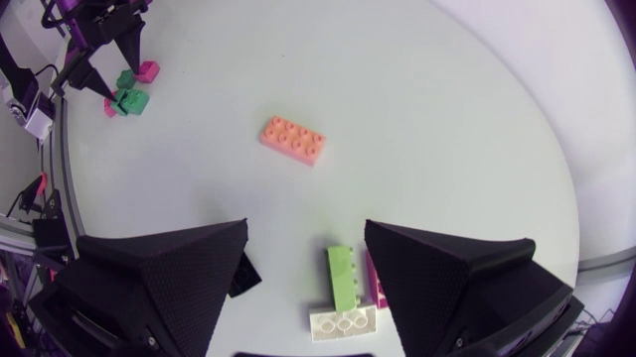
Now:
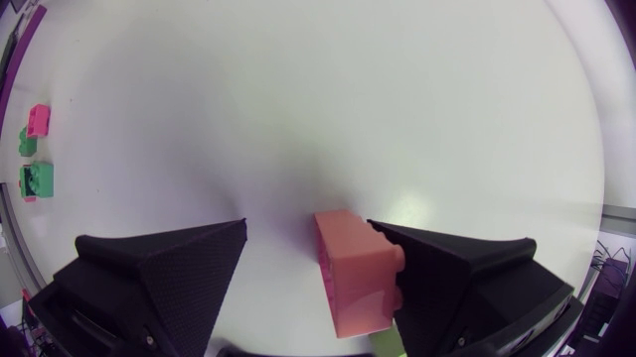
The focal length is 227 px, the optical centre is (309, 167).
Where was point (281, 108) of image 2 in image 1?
[307, 112]
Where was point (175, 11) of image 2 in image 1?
[266, 55]
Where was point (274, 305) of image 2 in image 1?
[273, 204]
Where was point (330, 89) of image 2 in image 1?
[331, 110]
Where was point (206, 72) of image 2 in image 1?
[277, 89]
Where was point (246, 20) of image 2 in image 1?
[301, 73]
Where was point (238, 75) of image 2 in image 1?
[292, 95]
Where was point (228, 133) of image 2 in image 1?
[280, 115]
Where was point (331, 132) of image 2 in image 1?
[326, 126]
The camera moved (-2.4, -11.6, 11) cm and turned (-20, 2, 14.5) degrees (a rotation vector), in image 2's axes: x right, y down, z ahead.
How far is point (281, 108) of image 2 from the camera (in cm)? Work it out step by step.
Same point in image 1: (307, 112)
Lens distortion: small
With the camera's turn undone = (307, 112) rotated by (20, -2, -14.5) degrees = (271, 21)
Shift in y = 21 - 108 = -87 px
Pixels from centre = 21 - 167 = -146 px
Depth = (focal length * move down - pixels from centre * move ahead) / shift = (227 * (-11.6) - (-146) * 11) / (-87) = (-2633.2 - (-1606)) / (-87) = -1027.2 / (-87) = 11.8 cm
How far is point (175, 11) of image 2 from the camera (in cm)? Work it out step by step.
Same point in image 1: (266, 55)
Lens distortion: too large to triangulate
Estimated depth: about 11.5 cm
